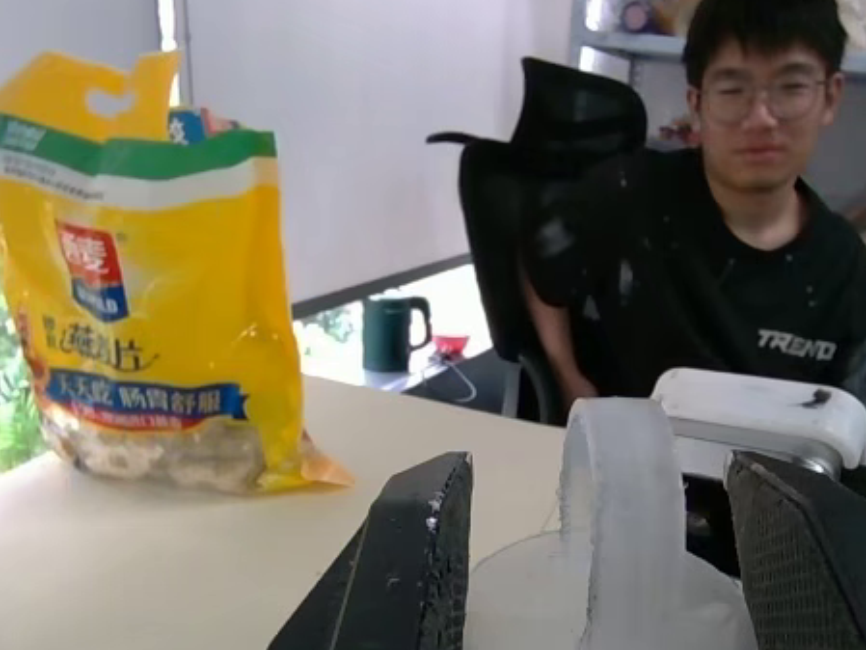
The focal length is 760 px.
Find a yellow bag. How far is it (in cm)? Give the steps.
Pixel: (130, 303)
Opposite edges: (100, 63), (193, 489)
Size in pixels = √((193 - 100)² + (489 - 63)²) = 436 px
Real size ≈ 27.8 cm
Depth = focal length · real size / size in pixels = 760 · 27.8 / 436 = 48.5 cm
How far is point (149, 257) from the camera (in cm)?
45.3
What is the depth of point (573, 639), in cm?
9.7
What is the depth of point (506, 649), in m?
0.10
